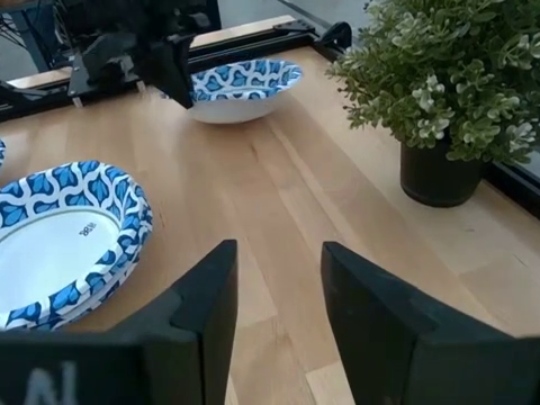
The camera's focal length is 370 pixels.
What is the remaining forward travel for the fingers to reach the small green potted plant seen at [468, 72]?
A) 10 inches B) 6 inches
B
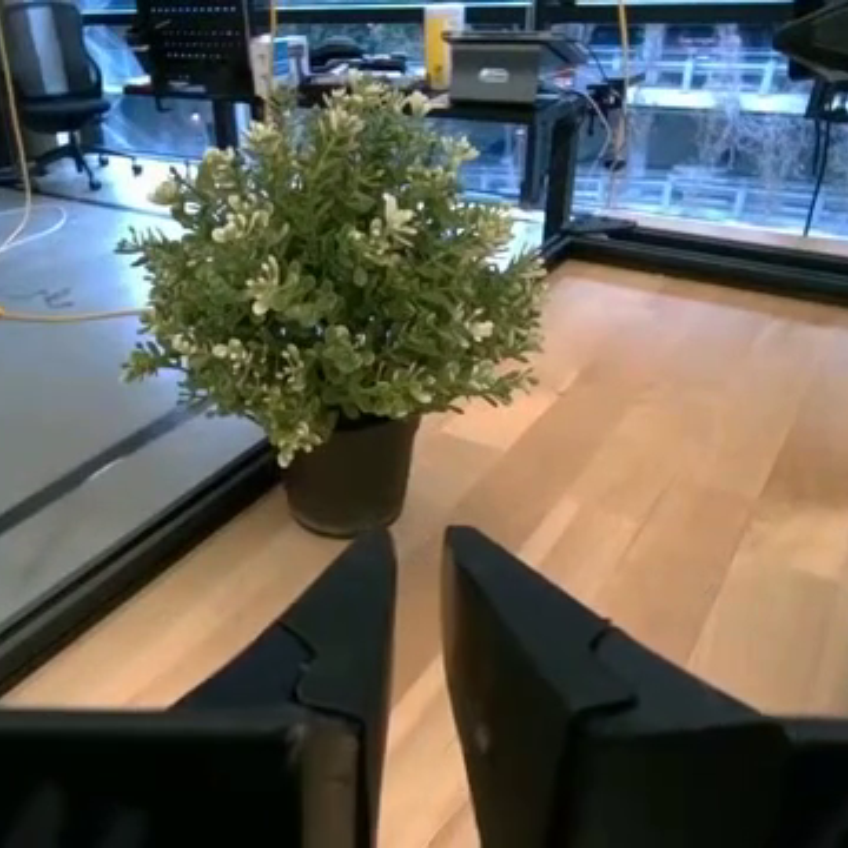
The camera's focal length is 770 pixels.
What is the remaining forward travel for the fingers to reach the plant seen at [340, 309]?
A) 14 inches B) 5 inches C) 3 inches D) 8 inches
D
